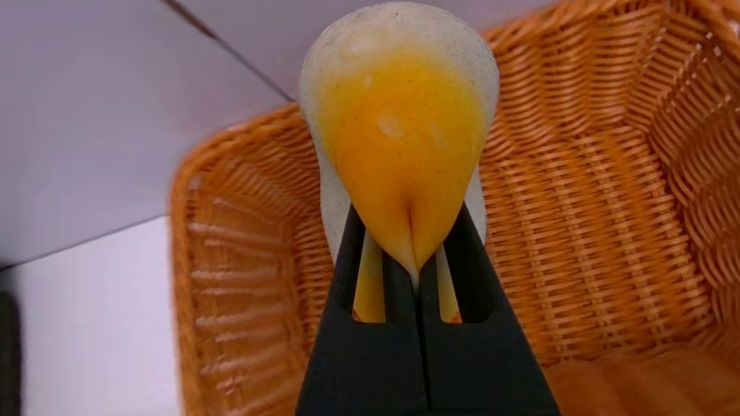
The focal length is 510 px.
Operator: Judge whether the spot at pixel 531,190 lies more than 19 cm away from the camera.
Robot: Yes.
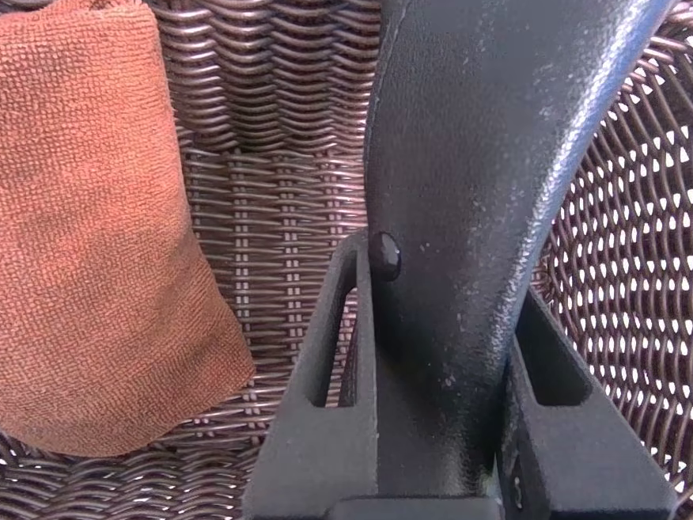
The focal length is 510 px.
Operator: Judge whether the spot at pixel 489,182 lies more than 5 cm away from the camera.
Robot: Yes.
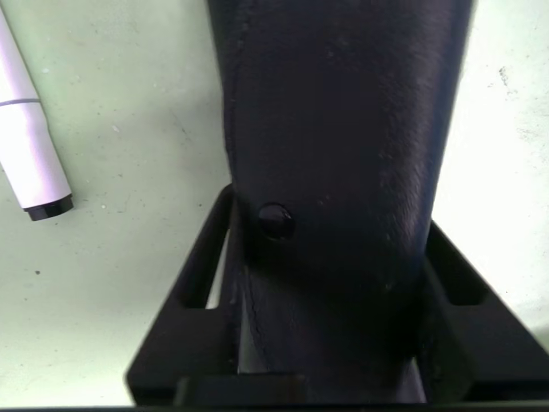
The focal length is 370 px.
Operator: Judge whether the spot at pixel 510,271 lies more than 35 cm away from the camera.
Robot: No.
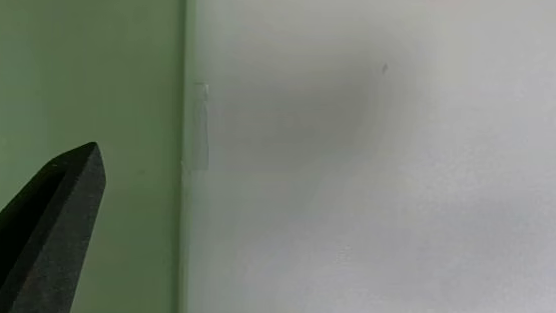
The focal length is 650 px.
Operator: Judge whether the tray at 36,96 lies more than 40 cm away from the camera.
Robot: No.
